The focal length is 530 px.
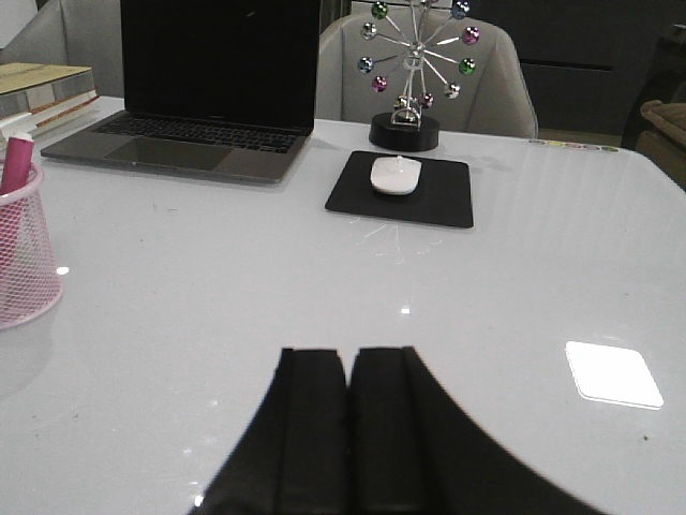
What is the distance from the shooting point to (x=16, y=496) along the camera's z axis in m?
0.269

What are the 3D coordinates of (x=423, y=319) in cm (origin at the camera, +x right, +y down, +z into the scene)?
(6.7, 5.9, 41.8)

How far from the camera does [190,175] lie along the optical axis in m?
0.638

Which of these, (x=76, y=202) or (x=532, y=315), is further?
(x=76, y=202)

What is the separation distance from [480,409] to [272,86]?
593 mm

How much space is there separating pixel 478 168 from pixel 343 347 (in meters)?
0.428

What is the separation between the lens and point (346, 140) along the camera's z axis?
796mm

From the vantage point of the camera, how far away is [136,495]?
0.898 ft

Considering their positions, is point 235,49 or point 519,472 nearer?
point 519,472

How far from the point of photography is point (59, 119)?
76.5cm

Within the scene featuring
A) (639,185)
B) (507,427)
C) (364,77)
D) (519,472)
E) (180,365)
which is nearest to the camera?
(519,472)

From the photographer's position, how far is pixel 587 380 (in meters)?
0.369

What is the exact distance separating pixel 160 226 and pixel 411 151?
1.285 feet

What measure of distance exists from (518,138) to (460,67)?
0.573 feet

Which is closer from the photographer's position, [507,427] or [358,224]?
[507,427]

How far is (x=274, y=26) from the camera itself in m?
0.758

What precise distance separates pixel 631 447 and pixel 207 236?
38.4 cm

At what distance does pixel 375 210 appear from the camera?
584 millimetres

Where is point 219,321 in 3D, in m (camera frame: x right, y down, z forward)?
(-0.091, 0.058, 0.400)

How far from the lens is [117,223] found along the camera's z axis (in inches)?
20.67

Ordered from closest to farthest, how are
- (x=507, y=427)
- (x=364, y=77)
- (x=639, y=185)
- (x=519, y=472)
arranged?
1. (x=519, y=472)
2. (x=507, y=427)
3. (x=639, y=185)
4. (x=364, y=77)

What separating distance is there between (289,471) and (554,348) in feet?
1.190

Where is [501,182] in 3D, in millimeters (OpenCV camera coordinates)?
(208, -80, 682)
